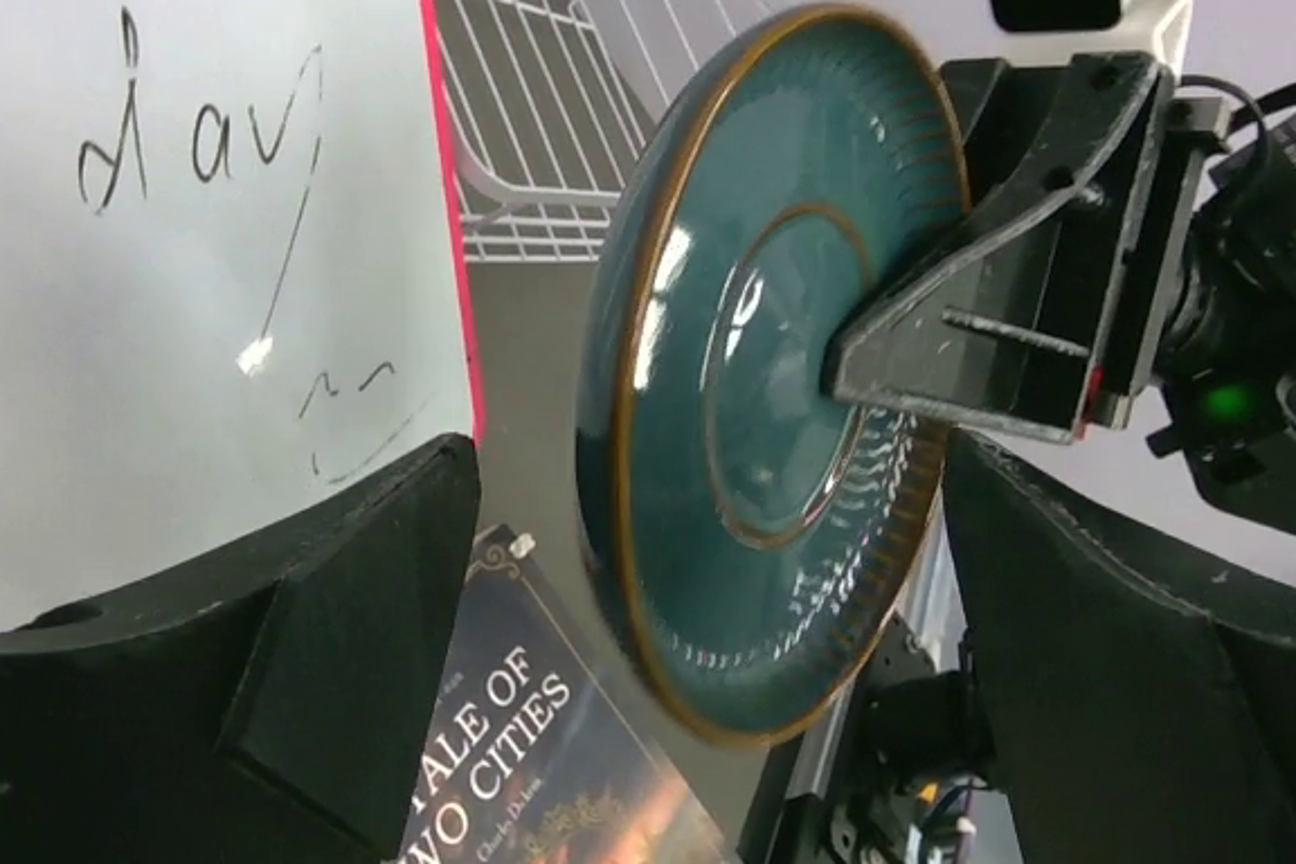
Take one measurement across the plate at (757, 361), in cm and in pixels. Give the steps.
Physical size ≈ 12.6 cm
Edges: (726, 743), (803, 7)
Size in pixels = √((803 − 726)² + (743 − 7)²) = 740 px
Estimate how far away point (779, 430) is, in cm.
17.7
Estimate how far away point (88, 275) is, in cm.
20.6
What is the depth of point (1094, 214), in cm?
22.2
